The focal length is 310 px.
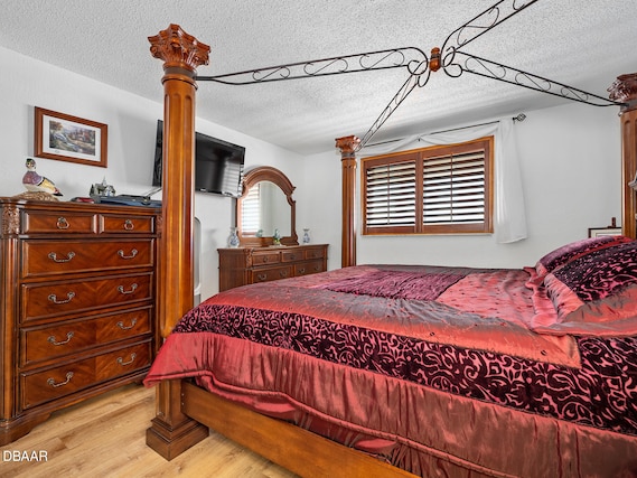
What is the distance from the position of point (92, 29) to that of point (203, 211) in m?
1.92

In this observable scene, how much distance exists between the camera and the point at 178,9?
183cm

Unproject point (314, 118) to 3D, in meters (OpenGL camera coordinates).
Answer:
(-0.05, 1.38, -3.54)

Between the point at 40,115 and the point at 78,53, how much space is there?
21.6 inches

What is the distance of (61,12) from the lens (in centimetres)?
184

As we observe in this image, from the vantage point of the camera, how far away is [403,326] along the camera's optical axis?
1090mm

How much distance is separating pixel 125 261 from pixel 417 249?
333 cm

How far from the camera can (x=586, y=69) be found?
2523 mm

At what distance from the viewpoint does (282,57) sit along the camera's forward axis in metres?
2.33

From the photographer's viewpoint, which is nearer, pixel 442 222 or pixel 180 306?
pixel 180 306

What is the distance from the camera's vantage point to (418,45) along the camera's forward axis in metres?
2.21

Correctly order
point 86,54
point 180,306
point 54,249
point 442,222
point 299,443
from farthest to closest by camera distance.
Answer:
point 442,222 > point 86,54 > point 54,249 > point 180,306 > point 299,443

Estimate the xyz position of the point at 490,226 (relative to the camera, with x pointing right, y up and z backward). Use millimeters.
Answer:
(2026, 145, -3656)

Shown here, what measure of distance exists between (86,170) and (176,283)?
5.94 feet

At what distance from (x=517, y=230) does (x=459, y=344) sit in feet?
10.0

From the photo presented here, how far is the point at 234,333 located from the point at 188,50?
4.51 ft

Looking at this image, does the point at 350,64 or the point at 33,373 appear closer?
the point at 33,373

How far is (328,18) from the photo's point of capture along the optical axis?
6.26 feet

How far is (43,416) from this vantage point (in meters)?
1.85

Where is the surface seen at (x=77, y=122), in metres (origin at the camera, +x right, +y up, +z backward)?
(-1.96, 0.95, -2.51)

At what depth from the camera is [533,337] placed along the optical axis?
0.92 m

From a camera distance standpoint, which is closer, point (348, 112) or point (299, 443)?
point (299, 443)

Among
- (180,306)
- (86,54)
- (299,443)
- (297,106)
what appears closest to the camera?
(299,443)
